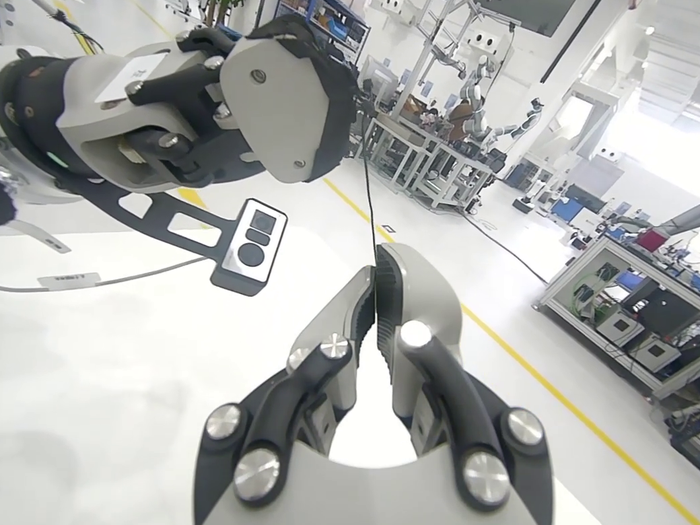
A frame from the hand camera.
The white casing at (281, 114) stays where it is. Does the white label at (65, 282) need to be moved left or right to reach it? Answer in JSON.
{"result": "right"}
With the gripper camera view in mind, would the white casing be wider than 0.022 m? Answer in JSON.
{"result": true}
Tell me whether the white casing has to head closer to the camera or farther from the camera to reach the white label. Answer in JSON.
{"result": "farther"}
